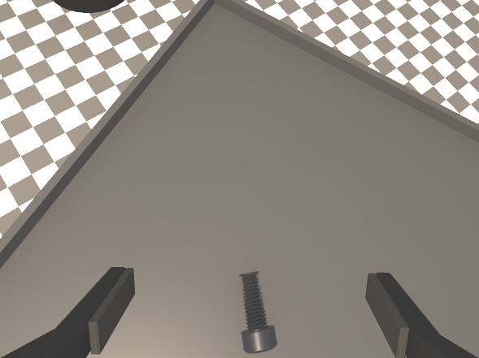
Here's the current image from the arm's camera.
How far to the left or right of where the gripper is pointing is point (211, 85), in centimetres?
Just about 1.9 centimetres to the left.
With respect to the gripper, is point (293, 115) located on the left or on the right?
The answer is right.
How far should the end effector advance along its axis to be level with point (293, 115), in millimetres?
Looks like 60 millimetres.
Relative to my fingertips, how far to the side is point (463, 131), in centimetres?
It's 10.4 centimetres to the right.
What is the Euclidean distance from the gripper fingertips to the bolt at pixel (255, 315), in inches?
It measures 0.6 inches.
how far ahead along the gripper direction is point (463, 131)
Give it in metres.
It's 0.063 metres.
